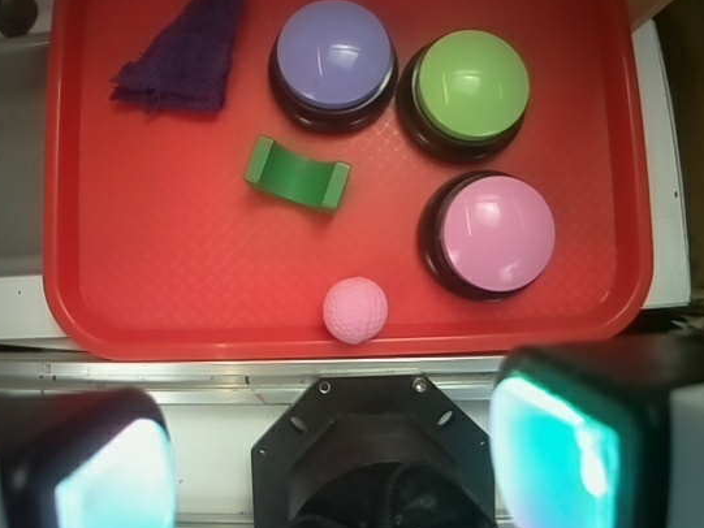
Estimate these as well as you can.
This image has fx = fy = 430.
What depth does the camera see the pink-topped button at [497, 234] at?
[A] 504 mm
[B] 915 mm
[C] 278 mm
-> C
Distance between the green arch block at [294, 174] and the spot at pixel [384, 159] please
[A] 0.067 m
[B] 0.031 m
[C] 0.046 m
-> A
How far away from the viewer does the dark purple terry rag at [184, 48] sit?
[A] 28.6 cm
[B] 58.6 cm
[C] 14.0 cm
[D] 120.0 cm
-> A
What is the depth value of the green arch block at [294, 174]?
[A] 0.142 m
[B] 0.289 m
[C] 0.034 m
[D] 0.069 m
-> B
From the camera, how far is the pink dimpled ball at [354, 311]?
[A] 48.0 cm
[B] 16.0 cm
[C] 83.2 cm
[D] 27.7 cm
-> D
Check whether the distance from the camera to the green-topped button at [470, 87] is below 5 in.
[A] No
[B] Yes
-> A
